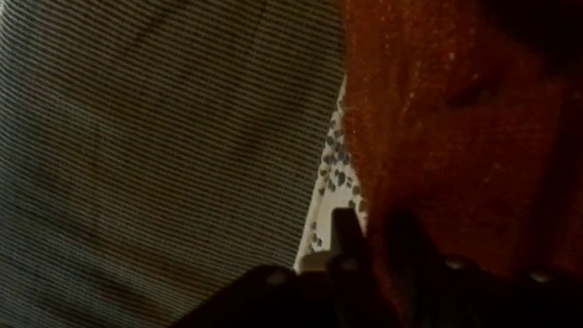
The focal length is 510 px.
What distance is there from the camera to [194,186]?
1.451 ft

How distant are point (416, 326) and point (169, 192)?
34.1cm

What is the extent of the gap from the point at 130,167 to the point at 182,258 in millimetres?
94

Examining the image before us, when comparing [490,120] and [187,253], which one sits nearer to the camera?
[490,120]

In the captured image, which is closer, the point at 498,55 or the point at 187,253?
the point at 498,55

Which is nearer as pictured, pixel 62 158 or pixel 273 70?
pixel 273 70

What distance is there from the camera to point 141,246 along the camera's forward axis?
46.3 cm

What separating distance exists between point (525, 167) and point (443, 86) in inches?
1.51

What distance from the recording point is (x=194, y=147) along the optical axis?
0.435 m

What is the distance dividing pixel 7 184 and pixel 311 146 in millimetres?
288

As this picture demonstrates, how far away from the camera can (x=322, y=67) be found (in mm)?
411

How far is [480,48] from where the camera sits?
6.65 inches

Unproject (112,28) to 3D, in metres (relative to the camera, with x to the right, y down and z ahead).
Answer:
(-0.146, -0.110, 0.420)

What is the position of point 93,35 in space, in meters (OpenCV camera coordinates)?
(-0.164, -0.105, 0.424)

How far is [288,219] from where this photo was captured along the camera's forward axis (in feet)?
1.429

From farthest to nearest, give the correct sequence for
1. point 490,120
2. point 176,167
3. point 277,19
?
point 176,167 > point 277,19 > point 490,120

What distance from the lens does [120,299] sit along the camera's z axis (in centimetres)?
47.9

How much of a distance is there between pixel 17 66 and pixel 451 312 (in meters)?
0.446

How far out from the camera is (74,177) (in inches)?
18.07

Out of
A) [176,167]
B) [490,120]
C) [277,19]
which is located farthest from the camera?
[176,167]

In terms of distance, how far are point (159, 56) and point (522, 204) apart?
1.068 feet

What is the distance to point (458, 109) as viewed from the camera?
0.558 ft

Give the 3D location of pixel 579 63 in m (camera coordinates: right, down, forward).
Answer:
(0.096, -0.033, 0.175)
